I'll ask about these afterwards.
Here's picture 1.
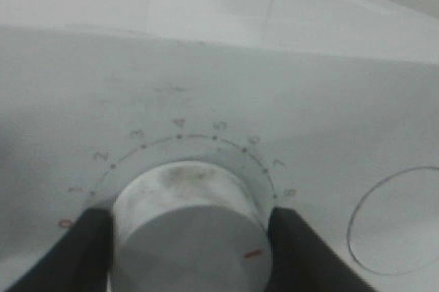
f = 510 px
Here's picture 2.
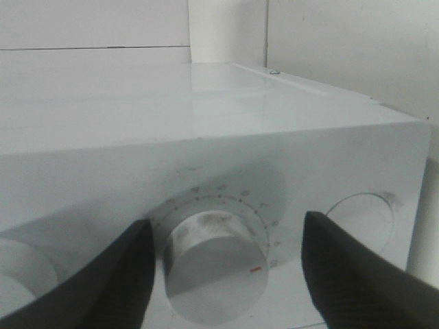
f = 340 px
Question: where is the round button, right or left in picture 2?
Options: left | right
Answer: right

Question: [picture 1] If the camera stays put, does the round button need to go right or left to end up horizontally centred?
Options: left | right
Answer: left

